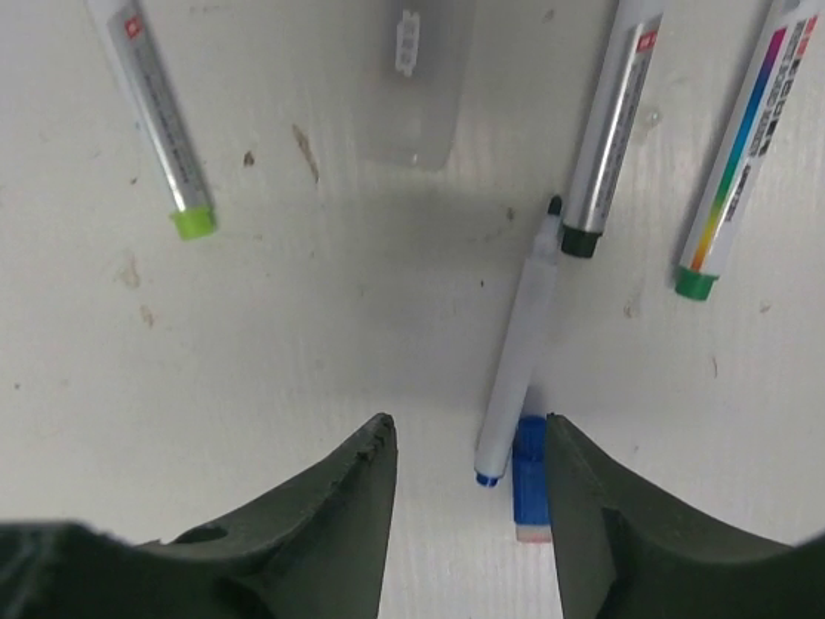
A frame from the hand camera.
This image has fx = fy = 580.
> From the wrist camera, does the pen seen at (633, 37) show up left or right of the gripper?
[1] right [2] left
[1]
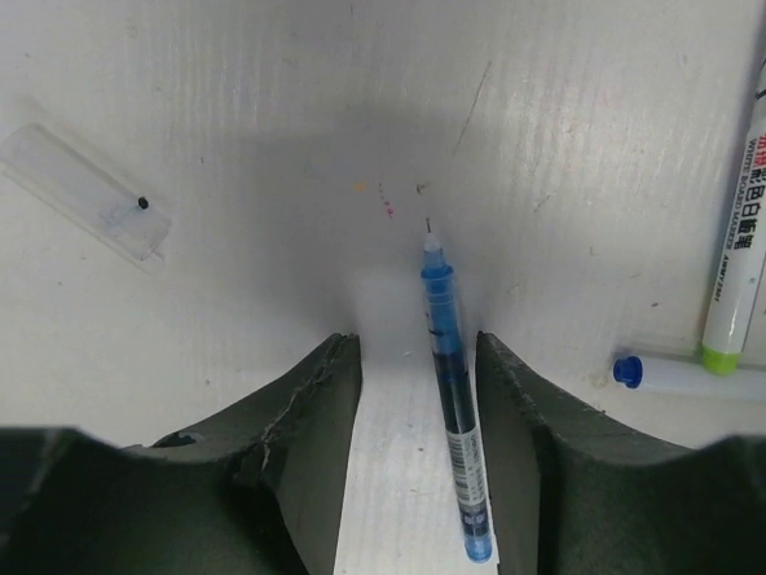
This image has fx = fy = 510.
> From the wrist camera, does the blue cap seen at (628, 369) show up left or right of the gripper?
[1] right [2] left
[1]
